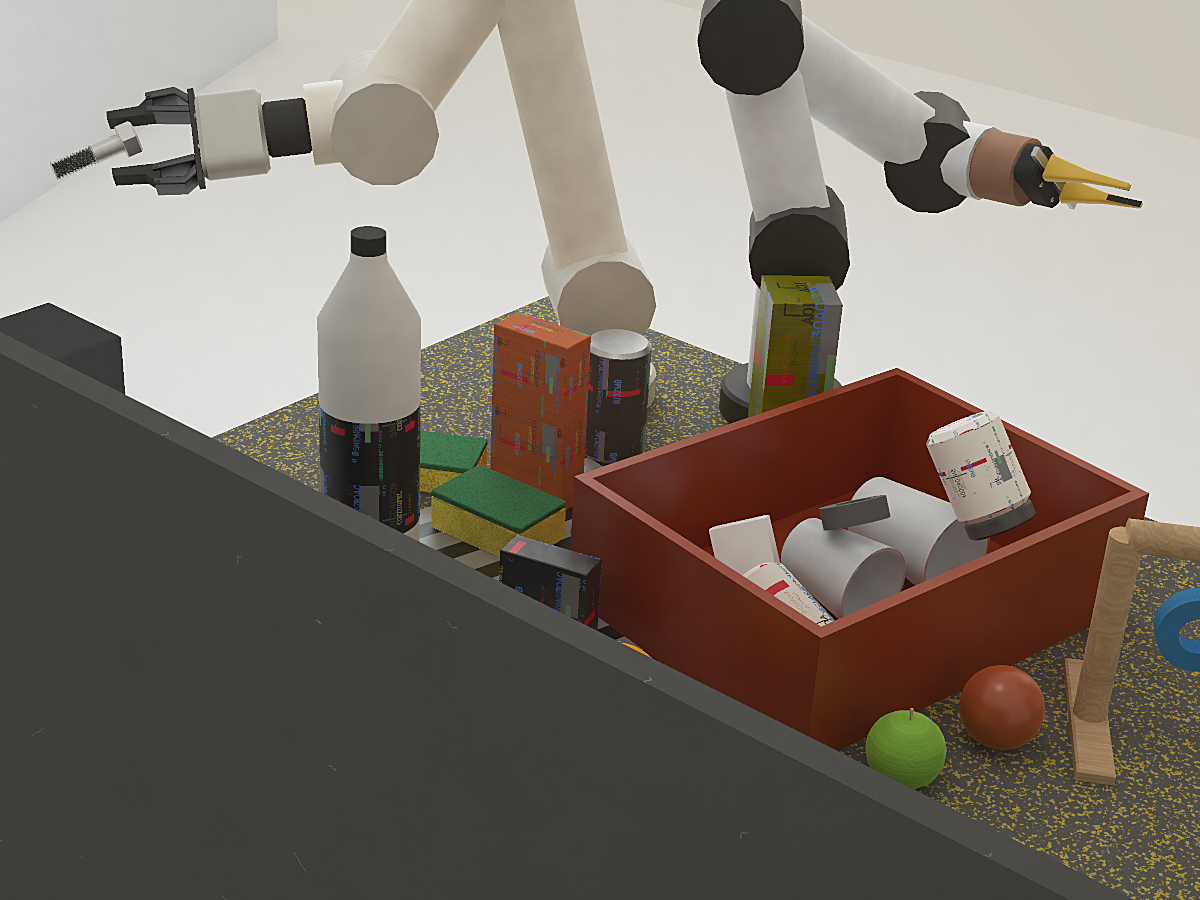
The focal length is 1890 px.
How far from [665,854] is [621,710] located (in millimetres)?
84

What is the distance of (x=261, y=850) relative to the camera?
1272 mm

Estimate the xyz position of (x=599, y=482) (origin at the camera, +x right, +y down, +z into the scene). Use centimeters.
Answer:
(0.0, 2.8, 162.0)

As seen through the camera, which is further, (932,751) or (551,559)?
(551,559)

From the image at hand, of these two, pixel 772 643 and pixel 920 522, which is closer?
pixel 772 643

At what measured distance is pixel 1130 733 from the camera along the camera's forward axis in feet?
5.025

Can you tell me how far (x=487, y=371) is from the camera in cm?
206.9

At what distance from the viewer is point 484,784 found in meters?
1.087

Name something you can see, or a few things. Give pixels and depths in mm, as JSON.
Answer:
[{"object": "jar", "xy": [981, 475], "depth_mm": 1594}, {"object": "sponge", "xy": [495, 510], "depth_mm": 1714}]

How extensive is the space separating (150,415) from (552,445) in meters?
0.613

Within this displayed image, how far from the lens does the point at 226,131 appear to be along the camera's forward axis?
1.807 meters

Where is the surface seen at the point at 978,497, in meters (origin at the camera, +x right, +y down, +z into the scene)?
(0.320, 0.040, 1.598)

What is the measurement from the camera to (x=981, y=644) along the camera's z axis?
1.561 meters

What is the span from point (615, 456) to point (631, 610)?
0.311 meters

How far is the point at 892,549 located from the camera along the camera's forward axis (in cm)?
161.7

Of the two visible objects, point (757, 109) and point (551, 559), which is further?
point (757, 109)

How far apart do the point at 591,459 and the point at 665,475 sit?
0.772 ft

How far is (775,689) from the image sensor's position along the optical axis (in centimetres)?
147.0
